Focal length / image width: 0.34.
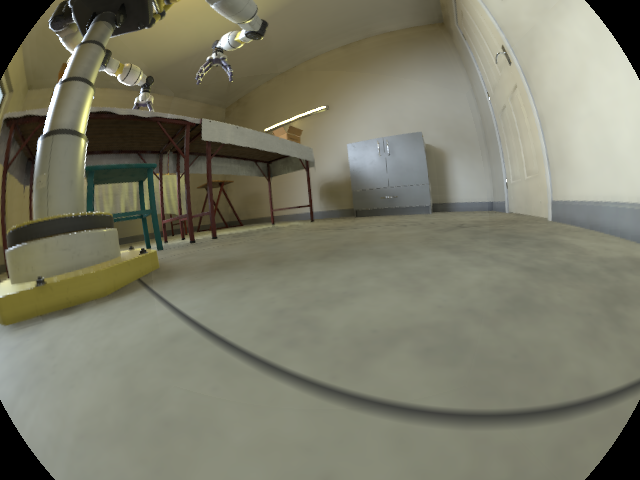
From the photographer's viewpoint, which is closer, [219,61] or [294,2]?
[219,61]

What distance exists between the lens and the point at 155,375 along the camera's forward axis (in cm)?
9.2

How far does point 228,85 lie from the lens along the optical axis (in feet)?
9.60

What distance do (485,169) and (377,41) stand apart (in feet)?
7.29

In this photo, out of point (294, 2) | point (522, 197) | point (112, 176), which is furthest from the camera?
point (294, 2)

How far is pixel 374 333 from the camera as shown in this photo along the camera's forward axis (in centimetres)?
14.5

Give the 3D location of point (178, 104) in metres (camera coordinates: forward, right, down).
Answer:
(2.828, -2.623, -2.512)

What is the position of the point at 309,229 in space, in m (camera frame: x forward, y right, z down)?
(1.183, -0.058, -0.058)

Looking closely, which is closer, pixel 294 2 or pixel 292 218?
pixel 294 2

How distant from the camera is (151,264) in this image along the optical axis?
15.85 inches

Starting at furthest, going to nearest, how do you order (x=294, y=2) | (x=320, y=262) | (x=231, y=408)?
(x=294, y=2)
(x=320, y=262)
(x=231, y=408)

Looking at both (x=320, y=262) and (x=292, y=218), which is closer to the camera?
(x=320, y=262)

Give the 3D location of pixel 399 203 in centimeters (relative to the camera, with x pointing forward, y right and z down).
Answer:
(195.8, 76.5, -35.1)

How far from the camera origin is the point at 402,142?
5.998 ft

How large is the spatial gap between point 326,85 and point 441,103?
1.60 metres

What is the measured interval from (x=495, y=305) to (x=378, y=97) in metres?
2.83

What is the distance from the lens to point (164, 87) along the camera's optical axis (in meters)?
2.33

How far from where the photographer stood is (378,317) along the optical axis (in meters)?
0.17

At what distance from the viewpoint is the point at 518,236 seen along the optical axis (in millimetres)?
399

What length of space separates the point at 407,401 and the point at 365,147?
7.376 feet

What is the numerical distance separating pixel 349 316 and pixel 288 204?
3.13 m

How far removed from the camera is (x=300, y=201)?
121.17 inches

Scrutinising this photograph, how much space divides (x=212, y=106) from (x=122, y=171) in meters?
3.89
